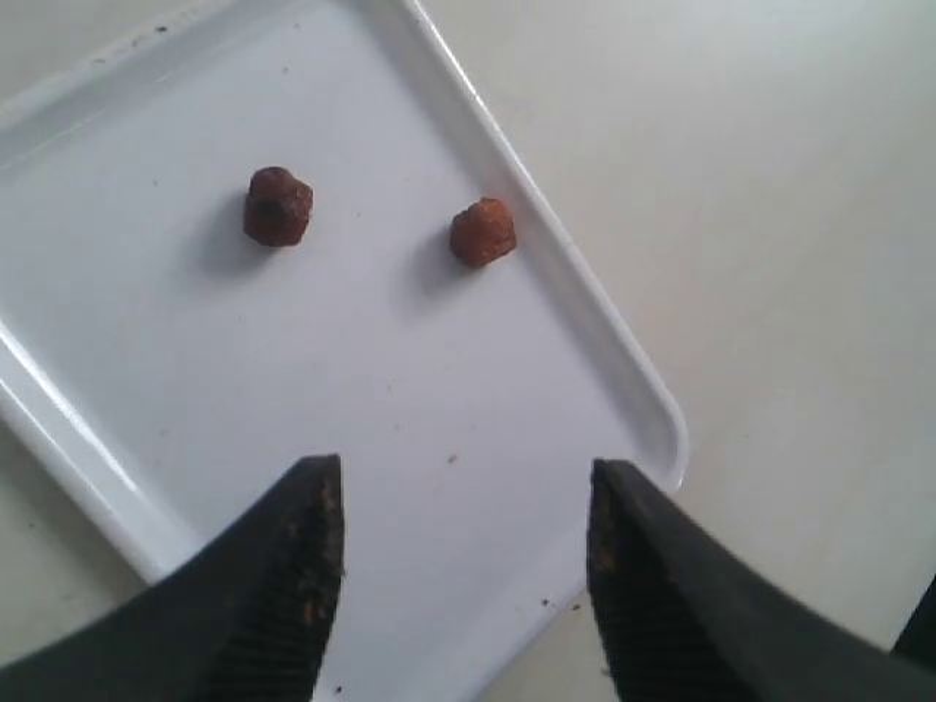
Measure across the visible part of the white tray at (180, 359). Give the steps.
True size ≈ 25.9 cm
Edges: (115, 62), (503, 663)
Size in pixels = √((503 − 115)² + (663 − 62)²) = 715 px
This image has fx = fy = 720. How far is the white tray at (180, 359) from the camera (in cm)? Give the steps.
Distance = focal length × true size / size in pixels = 720 × 25.9 / 715 = 26.1 cm
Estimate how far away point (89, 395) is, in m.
0.235
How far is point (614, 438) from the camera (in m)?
0.306
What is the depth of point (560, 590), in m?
0.295
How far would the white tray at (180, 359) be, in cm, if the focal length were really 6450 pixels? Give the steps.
Distance = focal length × true size / size in pixels = 6450 × 25.9 / 715 = 233.6 cm
